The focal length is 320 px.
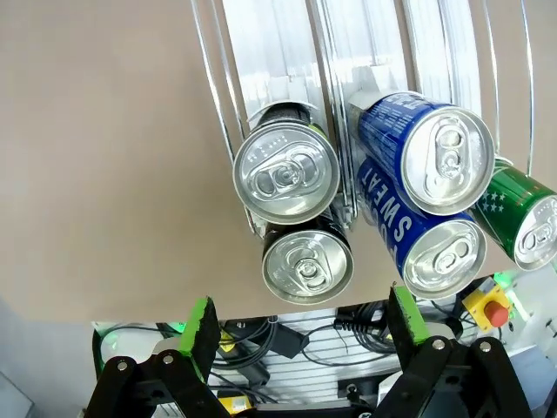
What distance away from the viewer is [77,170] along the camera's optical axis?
0.930 ft

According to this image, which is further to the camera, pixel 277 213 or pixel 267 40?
pixel 267 40

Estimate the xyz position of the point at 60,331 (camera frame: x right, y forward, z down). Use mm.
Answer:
(-1547, 1752, 840)

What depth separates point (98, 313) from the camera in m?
0.372

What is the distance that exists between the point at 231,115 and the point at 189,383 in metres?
0.222

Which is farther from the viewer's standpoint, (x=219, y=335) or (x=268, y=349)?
(x=268, y=349)

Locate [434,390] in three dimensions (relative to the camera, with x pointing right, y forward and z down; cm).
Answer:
(4.9, 8.0, 5.6)

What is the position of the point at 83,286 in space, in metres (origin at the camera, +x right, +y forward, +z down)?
(-0.256, 0.352, 0.096)

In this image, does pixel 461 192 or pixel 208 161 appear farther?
pixel 208 161

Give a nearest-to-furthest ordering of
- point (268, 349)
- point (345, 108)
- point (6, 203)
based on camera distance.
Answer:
point (345, 108) < point (6, 203) < point (268, 349)

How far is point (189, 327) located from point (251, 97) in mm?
190

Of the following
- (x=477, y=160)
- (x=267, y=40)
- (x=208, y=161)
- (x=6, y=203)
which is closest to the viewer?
(x=477, y=160)

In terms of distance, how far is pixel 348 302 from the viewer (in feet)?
1.132

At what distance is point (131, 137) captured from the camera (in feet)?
0.882

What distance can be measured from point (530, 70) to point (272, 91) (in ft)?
0.876

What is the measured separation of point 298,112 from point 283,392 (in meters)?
0.673

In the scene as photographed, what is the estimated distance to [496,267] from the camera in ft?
1.074

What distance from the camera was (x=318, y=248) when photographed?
0.169m

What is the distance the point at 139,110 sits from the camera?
25.8 centimetres

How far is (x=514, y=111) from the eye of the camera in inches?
9.61

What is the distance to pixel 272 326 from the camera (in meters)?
0.527

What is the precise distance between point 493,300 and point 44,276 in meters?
0.716

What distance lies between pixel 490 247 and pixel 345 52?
27.4 centimetres
